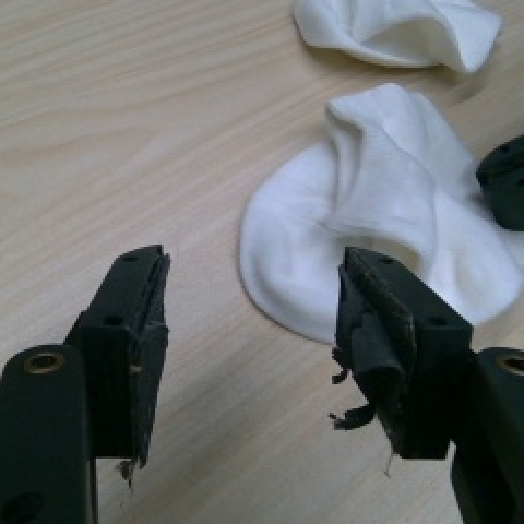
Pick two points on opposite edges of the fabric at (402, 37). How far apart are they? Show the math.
Real size ≈ 8.7 cm
Edge pixels: (302, 37), (496, 37)
Apparent size = 496 - 302 = 194 px
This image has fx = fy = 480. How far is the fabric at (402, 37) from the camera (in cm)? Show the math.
Depth = focal length × real size / apparent size = 480 × 8.7 / 194 = 21.5 cm
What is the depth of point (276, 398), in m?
0.130
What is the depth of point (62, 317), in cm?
13.5
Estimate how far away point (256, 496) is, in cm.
11.6
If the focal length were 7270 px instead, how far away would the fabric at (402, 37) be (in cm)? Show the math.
Depth = focal length × real size / apparent size = 7270 × 8.7 / 194 = 326.0 cm
